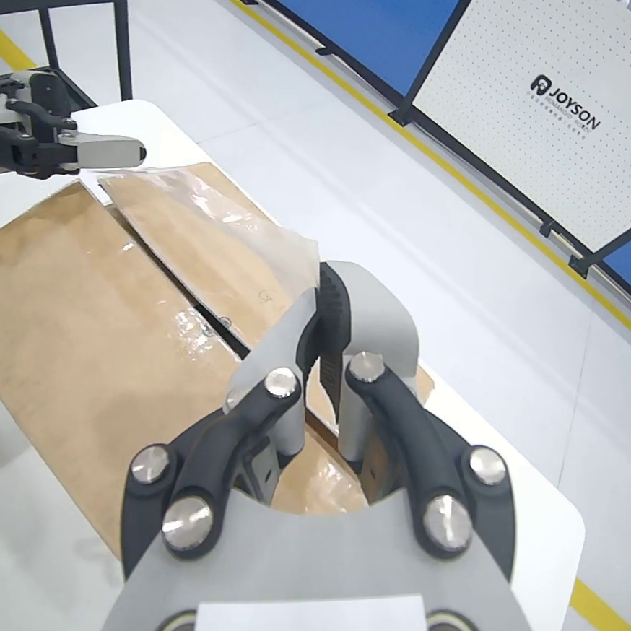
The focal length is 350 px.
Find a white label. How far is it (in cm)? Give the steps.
Location: (391, 623)
Edge pixels: (196, 623), (426, 623)
Span in the image = 426 − 196 = 230 px
Physical span ≈ 3.4 cm
Depth = focal length × physical span / span in the image = 350 × 3.4 / 230 = 5.2 cm
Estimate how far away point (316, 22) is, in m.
2.264
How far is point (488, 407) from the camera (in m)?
1.256
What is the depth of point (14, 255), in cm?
23.7
